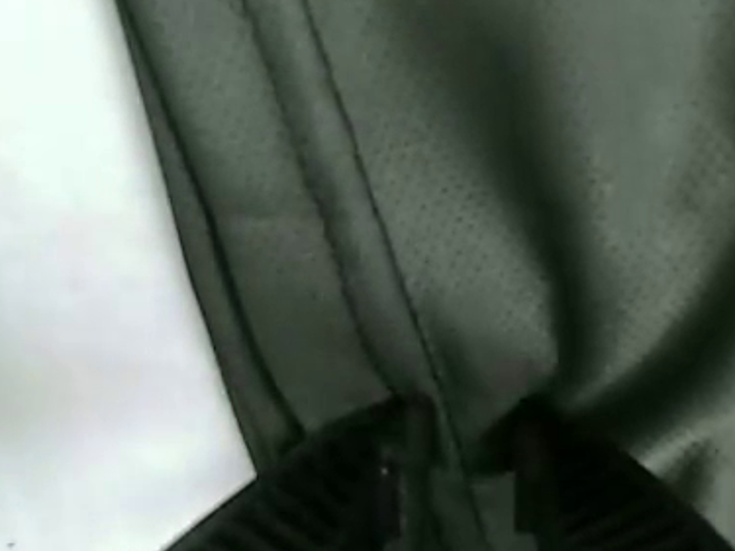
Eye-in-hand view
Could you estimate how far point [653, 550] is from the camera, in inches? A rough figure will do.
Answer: 4
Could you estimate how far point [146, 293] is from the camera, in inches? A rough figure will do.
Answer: 5
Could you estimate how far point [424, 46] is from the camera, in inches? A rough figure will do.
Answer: 4
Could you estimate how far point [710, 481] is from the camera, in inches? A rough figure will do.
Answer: 5
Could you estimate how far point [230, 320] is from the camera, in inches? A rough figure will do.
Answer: 5
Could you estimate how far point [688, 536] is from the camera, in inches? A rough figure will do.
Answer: 4
